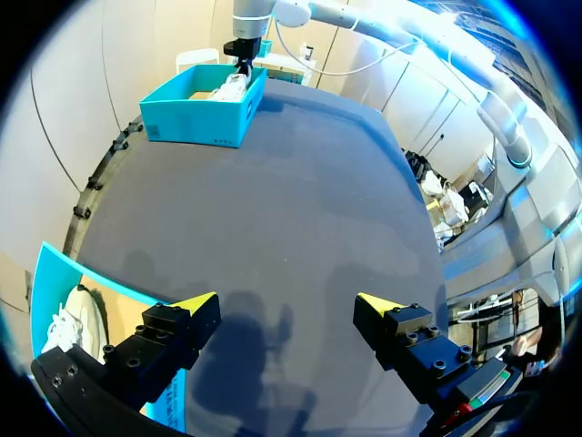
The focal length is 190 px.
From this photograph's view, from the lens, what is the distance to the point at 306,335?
0.294m

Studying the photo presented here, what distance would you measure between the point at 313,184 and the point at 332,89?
2.028m

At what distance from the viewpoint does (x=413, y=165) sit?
2016 mm

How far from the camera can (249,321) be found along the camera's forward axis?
0.288 metres

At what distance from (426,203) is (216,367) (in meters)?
2.468

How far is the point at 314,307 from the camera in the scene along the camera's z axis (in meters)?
0.324

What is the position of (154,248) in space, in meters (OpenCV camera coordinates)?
(-0.261, 0.049, 0.304)

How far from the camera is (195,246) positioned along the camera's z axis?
329 mm

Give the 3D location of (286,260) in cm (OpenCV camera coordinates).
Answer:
(-0.4, 7.1, 35.7)

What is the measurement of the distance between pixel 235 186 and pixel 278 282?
23.1cm

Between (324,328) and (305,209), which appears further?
(305,209)

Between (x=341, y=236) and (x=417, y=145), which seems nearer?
(x=341, y=236)

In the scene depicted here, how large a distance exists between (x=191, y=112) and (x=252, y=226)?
0.322 m

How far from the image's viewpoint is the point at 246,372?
24.0 cm

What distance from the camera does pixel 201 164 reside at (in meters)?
0.426

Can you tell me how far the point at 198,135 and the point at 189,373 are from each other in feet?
1.759

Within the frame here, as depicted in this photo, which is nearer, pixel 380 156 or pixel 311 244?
pixel 311 244

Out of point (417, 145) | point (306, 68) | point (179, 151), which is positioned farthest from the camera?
point (417, 145)

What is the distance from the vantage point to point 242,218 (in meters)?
0.380

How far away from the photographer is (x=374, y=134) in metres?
0.716

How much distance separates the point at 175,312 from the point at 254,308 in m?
0.255

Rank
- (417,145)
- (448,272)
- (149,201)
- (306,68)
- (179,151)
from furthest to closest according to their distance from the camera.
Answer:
(417,145) > (306,68) > (448,272) > (179,151) > (149,201)

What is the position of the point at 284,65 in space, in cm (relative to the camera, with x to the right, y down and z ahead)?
(-4.4, -143.0, 131.1)
